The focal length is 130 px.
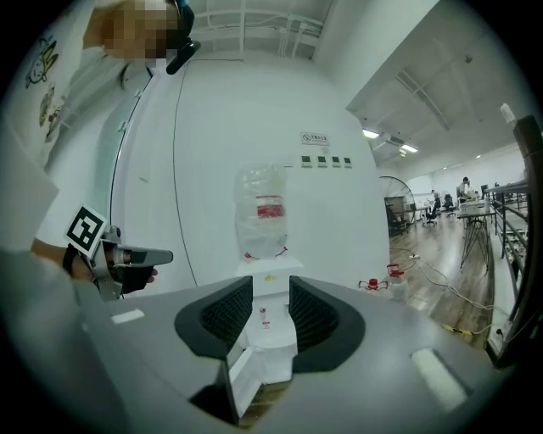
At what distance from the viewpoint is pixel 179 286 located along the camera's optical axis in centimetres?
67.0

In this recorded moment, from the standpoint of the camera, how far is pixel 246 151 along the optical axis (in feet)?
2.730

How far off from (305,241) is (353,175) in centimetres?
69.7

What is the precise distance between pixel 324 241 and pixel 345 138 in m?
0.958

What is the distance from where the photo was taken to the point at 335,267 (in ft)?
2.772

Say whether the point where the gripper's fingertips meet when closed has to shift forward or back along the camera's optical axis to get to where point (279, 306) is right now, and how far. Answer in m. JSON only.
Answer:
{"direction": "forward", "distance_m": 0.418}

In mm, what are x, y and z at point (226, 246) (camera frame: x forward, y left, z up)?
(751, 276, -195)

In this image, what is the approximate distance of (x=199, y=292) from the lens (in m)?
0.073

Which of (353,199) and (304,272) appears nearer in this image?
(304,272)

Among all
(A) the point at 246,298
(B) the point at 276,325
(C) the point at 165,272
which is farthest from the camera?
(C) the point at 165,272

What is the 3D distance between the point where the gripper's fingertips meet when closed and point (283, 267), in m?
0.461

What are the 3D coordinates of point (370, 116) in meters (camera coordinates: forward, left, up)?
(2.292, -2.538, 2.513)

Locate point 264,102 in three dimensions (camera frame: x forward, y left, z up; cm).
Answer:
(90.1, 5.9, 97.9)

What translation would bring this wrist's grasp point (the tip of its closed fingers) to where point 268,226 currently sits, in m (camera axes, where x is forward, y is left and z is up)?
(0.454, 0.004, -0.001)

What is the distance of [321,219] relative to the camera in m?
0.867

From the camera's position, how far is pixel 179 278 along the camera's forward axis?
2.220 feet

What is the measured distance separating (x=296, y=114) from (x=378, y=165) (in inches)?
180.71

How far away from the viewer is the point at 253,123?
86.3cm

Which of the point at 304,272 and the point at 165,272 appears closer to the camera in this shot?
the point at 304,272

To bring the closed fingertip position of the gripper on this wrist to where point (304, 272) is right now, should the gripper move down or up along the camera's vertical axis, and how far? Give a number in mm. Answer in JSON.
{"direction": "down", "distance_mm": 201}

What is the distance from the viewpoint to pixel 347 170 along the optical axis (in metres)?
0.948

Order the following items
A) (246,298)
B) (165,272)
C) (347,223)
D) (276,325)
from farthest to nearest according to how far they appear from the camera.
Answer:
1. (347,223)
2. (165,272)
3. (276,325)
4. (246,298)

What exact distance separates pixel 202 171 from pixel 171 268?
0.671 metres

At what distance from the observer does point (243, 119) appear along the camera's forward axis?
854 mm

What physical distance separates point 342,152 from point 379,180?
0.487 metres

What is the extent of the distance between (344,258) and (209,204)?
102.3 centimetres

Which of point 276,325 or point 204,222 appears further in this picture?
point 204,222
